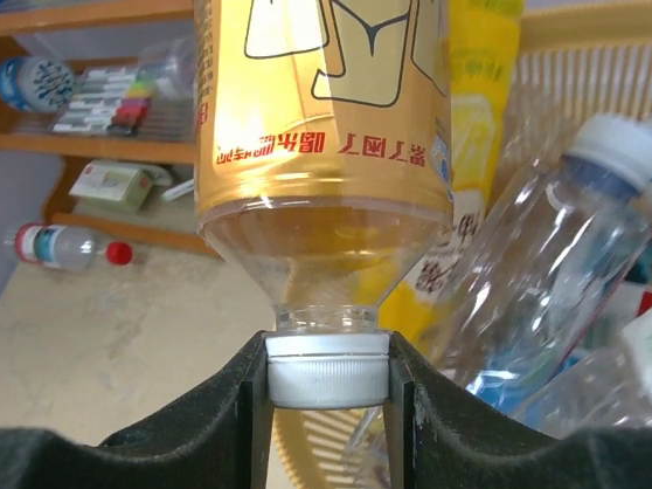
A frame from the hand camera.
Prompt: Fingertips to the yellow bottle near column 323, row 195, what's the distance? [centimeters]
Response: It's 5.9 cm.

